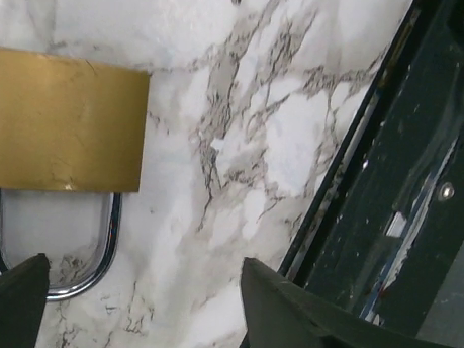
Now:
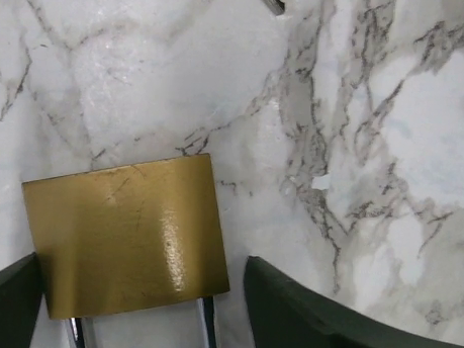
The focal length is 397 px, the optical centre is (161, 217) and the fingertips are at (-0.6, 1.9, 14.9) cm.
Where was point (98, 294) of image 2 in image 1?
[28, 169]
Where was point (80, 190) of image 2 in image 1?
[33, 69]
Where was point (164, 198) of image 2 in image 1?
[107, 101]
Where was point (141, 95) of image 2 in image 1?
[112, 11]
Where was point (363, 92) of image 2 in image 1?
[265, 90]
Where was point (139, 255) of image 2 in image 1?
[74, 143]
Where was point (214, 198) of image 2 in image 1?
[148, 122]
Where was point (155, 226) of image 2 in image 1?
[93, 122]
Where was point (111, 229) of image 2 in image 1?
[58, 111]
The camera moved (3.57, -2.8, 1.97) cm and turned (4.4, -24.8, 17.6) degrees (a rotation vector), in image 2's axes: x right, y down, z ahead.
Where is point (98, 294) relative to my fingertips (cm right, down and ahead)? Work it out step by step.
Same point in image 1: (28, 169)
Lens distortion: small
Without the rotation = (28, 169) rotated by (-4.4, 24.8, -17.6) degrees = (199, 216)
Parallax in x = 199 − 98 = 101 px
Pixels from centre = 199 − 161 = 38 px
Depth = (focal length × move right − pixels from centre × move ahead) ÷ parallax = (397 × 3.57 − 38 × 1.97) ÷ 101 = (1417.29 − 74.86) ÷ 101 = 1342.43 ÷ 101 = 13.3 cm
Right of the camera = (x − centre x) × depth ÷ focal length = (98 − 161) × 13.3 ÷ 397 = -2.1 cm
Down from the camera = (y − centre y) × depth ÷ focal length = (294 − 217) × 13.3 ÷ 397 = 2.6 cm
From the fingertips = (right, down, depth) − fingertips = (-2.1, 2.6, 13.3) − (-0.6, 1.9, 14.9) = (-1.5, 0.7, -1.6) cm
Between the fingers? yes
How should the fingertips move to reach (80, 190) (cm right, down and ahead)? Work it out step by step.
Same point in image 1: (33, 69)
Lens distortion: small
Without the rotation = (33, 69) rotated by (-4.4, 24.8, -17.6) degrees = (177, 127)
Parallax in x = 177 − 80 = 97 px
Pixels from centre = 177 − 161 = 16 px
Depth = (focal length × move right − pixels from centre × move ahead) ÷ parallax = (397 × 3.57 − 16 × 1.97) ÷ 97 = (1417.29 − 31.52) ÷ 97 = 1385.77 ÷ 97 = 14.3 cm
Right of the camera = (x − centre x) × depth ÷ focal length = (80 − 161) × 14.3 ÷ 397 = -2.9 cm
Down from the camera = (y − centre y) × depth ÷ focal length = (190 − 217) × 14.3 ÷ 397 = -1.0 cm
From the fingertips = (right, down, depth) − fingertips = (-2.9, -1.0, 14.3) − (-0.6, 1.9, 14.9) = (-2.3, -2.9, -0.6) cm
Between the fingers? no
